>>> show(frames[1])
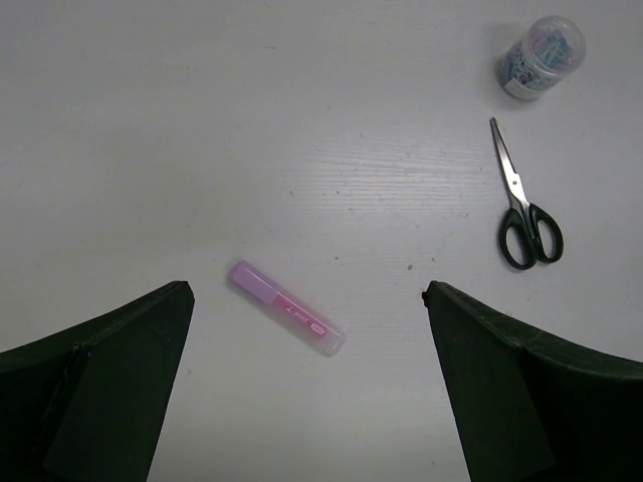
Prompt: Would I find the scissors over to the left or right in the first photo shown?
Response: Right.

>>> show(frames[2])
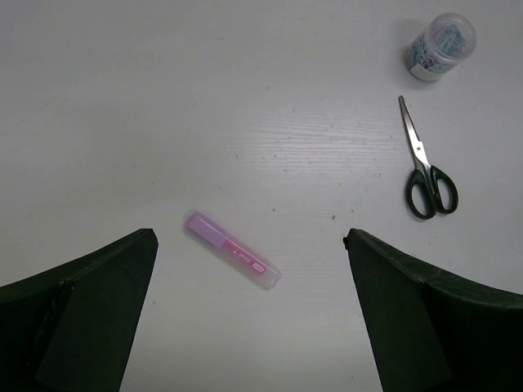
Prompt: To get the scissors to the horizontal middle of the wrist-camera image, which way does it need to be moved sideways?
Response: Left.

